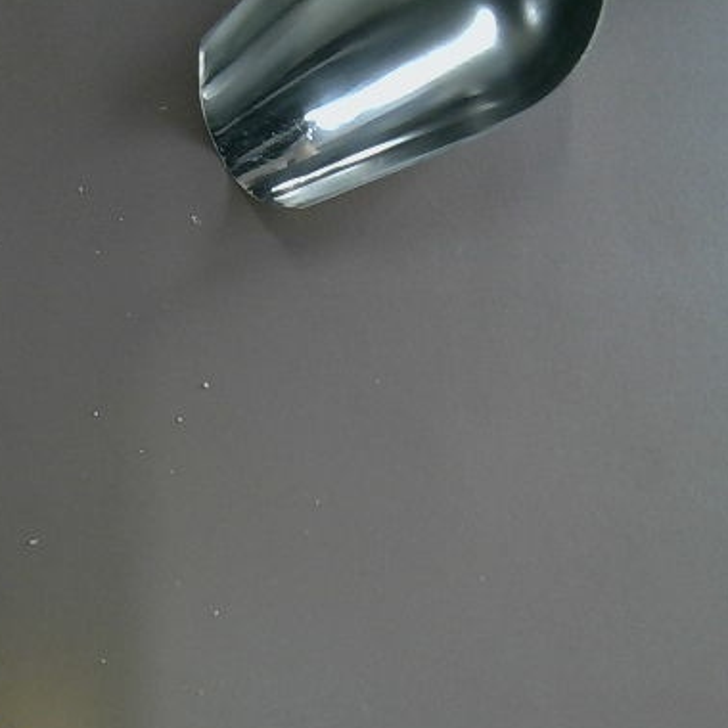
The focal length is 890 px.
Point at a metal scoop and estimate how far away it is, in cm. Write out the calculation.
Pixel: (395, 58)
Opposite edges: (198, 76), (568, 76)
Size in the image = 568 - 198 = 370 px
True size ≈ 13.1 cm
Depth = focal length * true size / size in the image = 890 * 13.1 / 370 = 31.5 cm
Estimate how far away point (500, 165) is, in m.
0.343
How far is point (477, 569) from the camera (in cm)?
34.5
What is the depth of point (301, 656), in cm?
34.4
